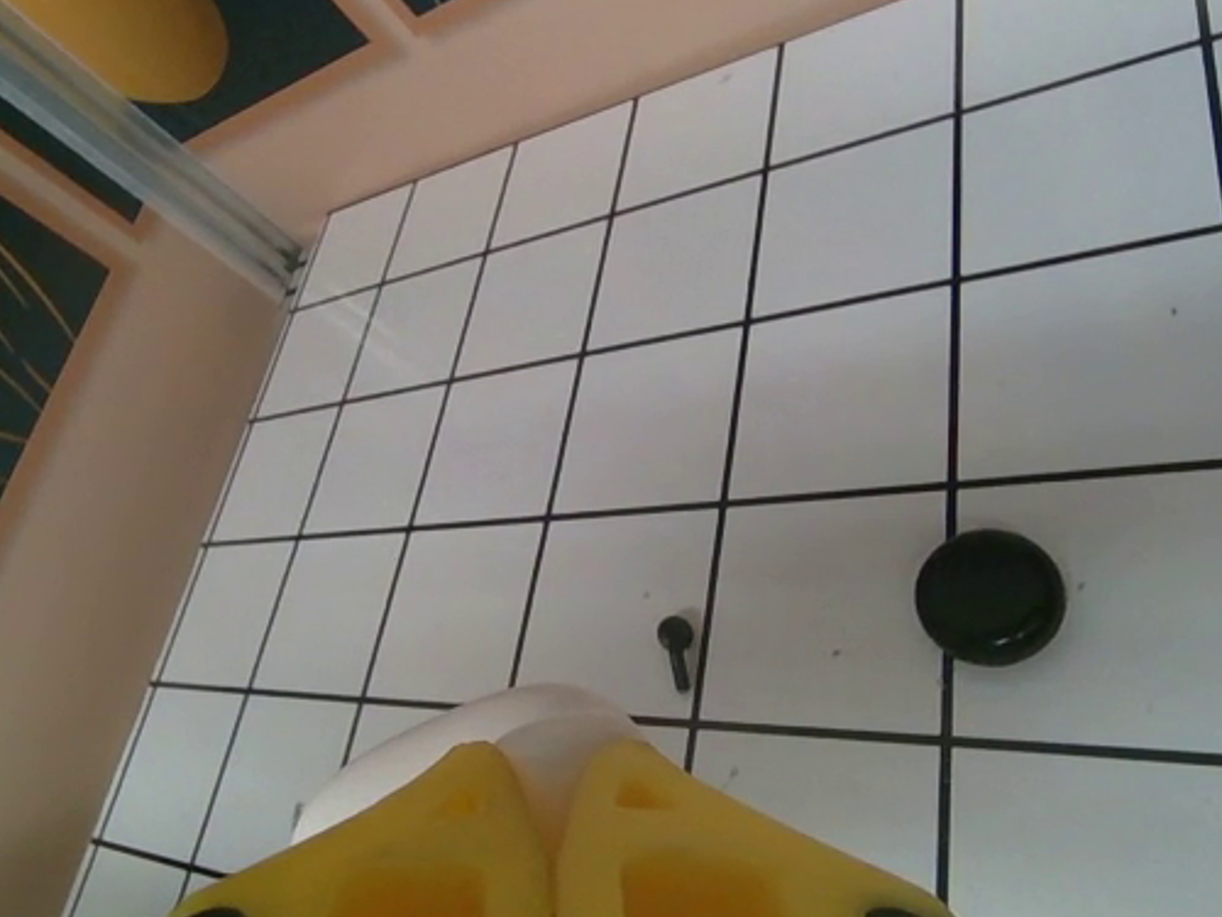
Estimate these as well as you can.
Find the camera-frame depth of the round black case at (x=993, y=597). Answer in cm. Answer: 33.4 cm
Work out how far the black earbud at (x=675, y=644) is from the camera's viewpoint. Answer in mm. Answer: 414 mm
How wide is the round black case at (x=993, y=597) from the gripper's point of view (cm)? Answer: 4.9 cm
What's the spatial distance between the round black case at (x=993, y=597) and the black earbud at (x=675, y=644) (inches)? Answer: 5.2 in
